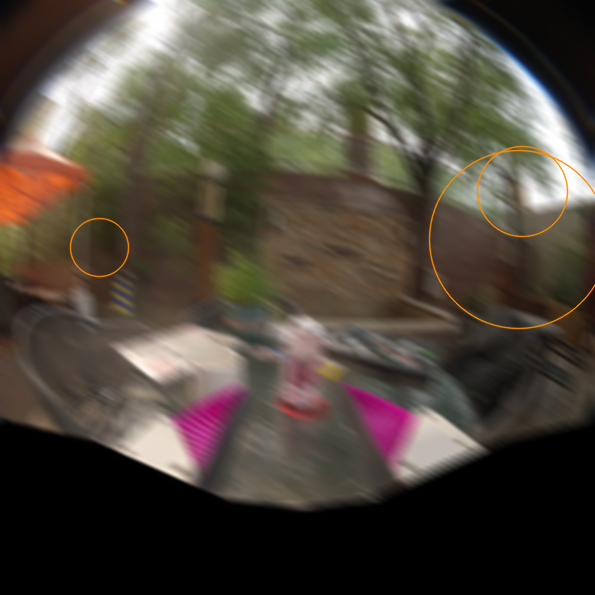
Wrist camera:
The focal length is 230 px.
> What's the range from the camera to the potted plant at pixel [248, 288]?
68cm
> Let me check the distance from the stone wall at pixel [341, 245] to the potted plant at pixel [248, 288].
287cm
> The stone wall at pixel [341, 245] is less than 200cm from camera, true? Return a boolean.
false
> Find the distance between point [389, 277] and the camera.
355cm
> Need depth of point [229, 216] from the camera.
264cm
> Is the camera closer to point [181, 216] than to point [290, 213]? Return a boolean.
true
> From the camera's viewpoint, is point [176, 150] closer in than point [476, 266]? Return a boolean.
true
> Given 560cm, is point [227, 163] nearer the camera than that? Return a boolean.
true
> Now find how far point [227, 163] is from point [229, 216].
76cm
